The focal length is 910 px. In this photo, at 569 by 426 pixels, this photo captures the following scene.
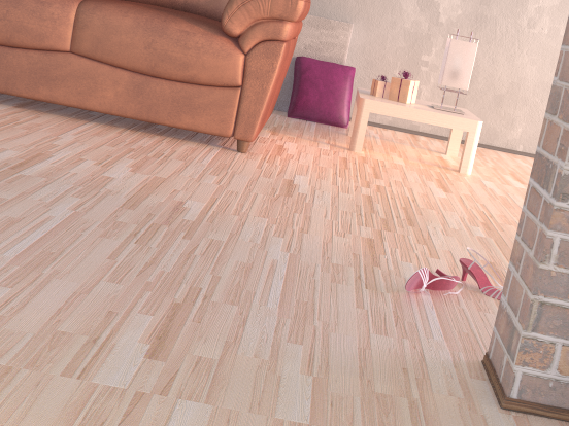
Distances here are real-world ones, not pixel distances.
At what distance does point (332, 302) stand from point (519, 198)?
193cm

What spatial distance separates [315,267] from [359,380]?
2.04 ft

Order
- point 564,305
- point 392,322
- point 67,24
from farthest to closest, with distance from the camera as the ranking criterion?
point 67,24
point 392,322
point 564,305

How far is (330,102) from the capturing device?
4697 millimetres

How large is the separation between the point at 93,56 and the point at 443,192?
138 centimetres

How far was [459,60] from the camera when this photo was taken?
159 inches

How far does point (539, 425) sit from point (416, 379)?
0.21 meters

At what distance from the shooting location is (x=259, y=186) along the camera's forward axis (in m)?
2.87

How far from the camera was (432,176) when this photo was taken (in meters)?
3.73

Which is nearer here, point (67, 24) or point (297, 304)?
point (297, 304)

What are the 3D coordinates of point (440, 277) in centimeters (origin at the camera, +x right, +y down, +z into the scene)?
(36, 15, 209)

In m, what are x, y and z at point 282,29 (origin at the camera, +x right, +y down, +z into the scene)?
(-0.01, -0.66, 3.27)

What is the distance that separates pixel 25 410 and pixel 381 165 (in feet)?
8.83

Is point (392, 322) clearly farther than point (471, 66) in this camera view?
No

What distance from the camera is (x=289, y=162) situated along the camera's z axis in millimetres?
3413

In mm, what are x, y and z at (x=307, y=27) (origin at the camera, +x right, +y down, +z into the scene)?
(123, -987, 4804)

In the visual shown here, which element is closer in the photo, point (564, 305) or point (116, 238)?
point (564, 305)

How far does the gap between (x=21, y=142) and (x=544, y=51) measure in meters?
3.13

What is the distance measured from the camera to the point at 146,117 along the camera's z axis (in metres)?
3.37

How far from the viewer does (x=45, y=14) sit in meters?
3.30

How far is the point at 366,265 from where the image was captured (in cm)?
220

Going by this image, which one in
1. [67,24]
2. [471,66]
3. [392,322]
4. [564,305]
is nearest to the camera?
[564,305]

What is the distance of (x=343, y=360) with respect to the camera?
62.4 inches
